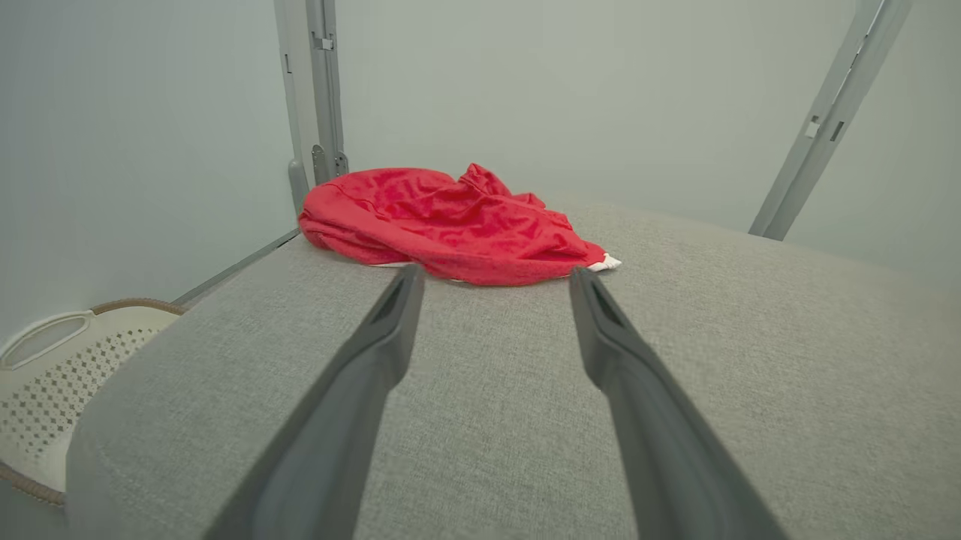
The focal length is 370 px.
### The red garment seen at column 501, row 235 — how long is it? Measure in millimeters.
288 mm

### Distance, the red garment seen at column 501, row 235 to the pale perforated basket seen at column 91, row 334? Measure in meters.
0.611 m

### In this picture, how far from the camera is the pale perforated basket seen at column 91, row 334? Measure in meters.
0.498 m

